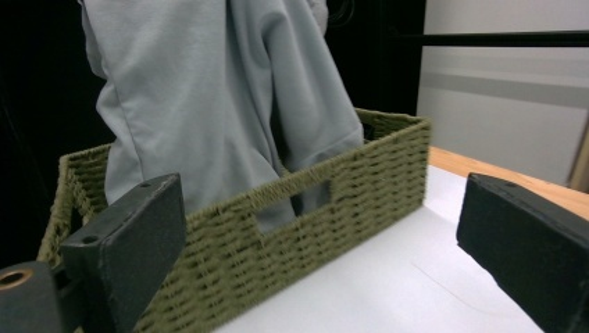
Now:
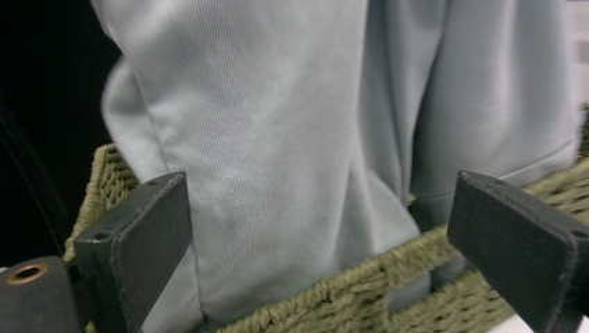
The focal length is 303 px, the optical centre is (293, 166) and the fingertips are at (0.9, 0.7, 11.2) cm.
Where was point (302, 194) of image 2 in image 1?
[198, 148]
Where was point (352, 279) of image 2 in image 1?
[230, 202]
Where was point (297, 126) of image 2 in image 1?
[192, 112]
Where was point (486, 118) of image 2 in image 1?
[303, 114]
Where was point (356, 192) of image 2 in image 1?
[237, 155]
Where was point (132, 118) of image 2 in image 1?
[113, 108]
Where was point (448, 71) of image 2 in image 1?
[280, 90]
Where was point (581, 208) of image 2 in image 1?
[376, 171]
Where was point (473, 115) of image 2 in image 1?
[295, 112]
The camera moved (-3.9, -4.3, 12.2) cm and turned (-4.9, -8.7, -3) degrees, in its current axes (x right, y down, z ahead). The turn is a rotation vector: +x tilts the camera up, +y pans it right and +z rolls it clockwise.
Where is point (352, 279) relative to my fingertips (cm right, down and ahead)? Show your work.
Same point in image 1: (230, 202)
Lens distortion: small
Without the rotation = (230, 202) rotated by (4.9, 8.7, 3) degrees = (276, 173)
Parallax in y = 173 − 279 = -106 px
Pixels from centre = 173 − 166 = 7 px
Depth = (focal length × move down − pixels from centre × move ahead) ÷ parallax = (303 × (-4.3) − 7 × 12.2) ÷ (-106) = (-1302.9 − 85.4) ÷ (-106) = -1388.3 ÷ (-106) = 13.1 cm
Right of the camera = (x − centre x) × depth ÷ focal length = (352 − 293) × 13.1 ÷ 303 = 2.6 cm
Down from the camera = (y − centre y) × depth ÷ focal length = (279 − 166) × 13.1 ÷ 303 = 4.9 cm
From the fingertips = (right, down, depth) − fingertips = (2.6, 4.9, 13.1) − (0.9, 0.7, 11.2) = (1.7, 4.2, 1.9) cm
Would the fingertips close on that exact spot? no
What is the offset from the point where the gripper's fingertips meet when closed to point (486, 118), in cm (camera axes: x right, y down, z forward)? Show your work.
Same point in image 1: (303, 114)
Lens distortion: small
Without the rotation = (303, 114) rotated by (4.9, 8.7, 3) degrees = (354, 88)
Parallax in x = 354 − 486 = -132 px
Pixels from centre = 354 − 293 = 61 px
Depth = (focal length × move right − pixels from centre × move ahead) ÷ parallax = (303 × (-3.9) − 61 × 12.2) ÷ (-132) = (-1181.7 − 744.2) ÷ (-132) = -1925.9 ÷ (-132) = 14.6 cm
Right of the camera = (x − centre x) × depth ÷ focal length = (486 − 293) × 14.6 ÷ 303 = 9.3 cm
Down from the camera = (y − centre y) × depth ÷ focal length = (118 − 166) × 14.6 ÷ 303 = -2.3 cm
From the fingertips = (right, down, depth) − fingertips = (9.3, -2.3, 14.6) − (0.9, 0.7, 11.2) = (8.4, -3.0, 3.4) cm
Would the fingertips close on that exact spot? no
